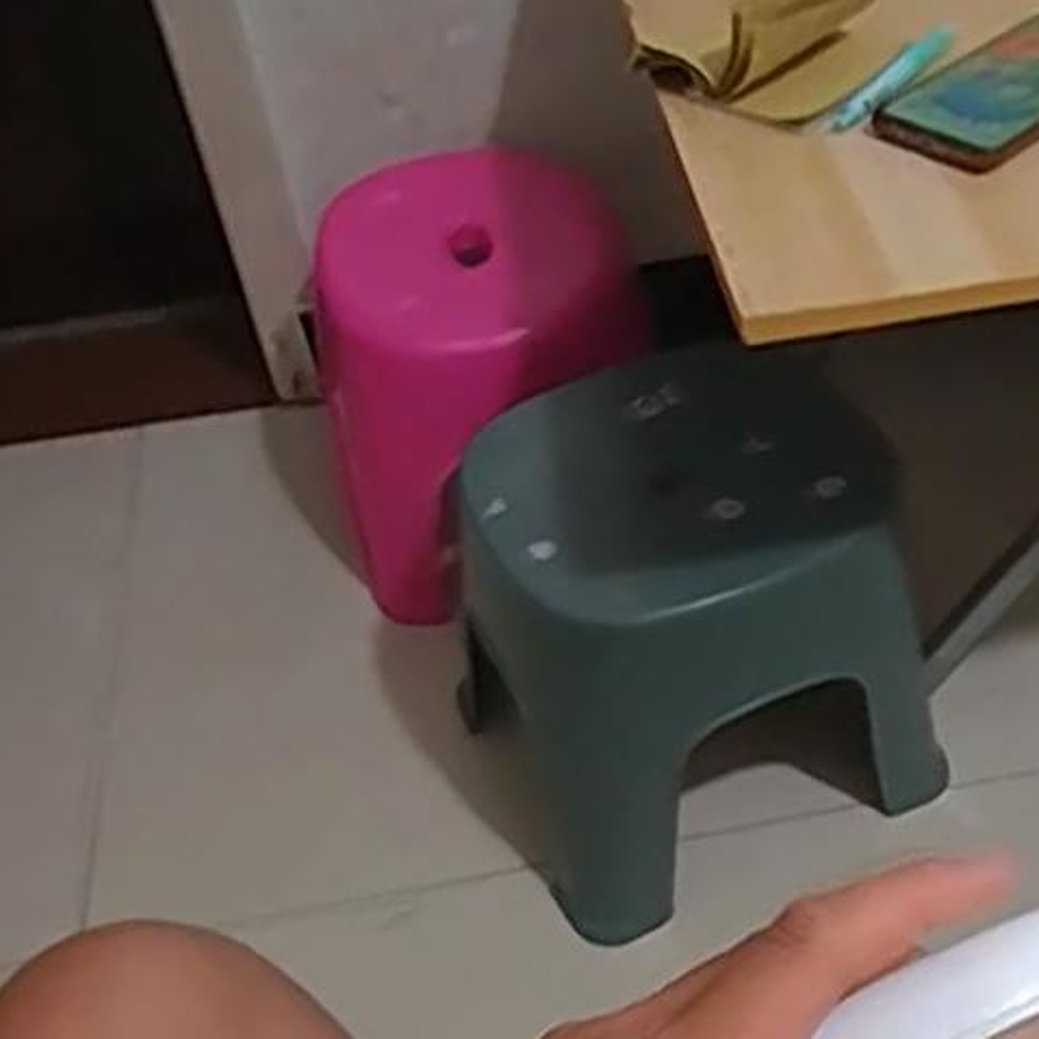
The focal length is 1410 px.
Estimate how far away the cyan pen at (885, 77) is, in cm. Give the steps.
Edges: (830, 132), (950, 27)
Real span across the line of sight ≈ 8.3 cm
Span in pixels = √((950 − 830)² + (132 − 27)²) = 159 px
Distance = focal length × real span ÷ span in pixels = 1410 × 8.3 ÷ 159 = 73.6 cm
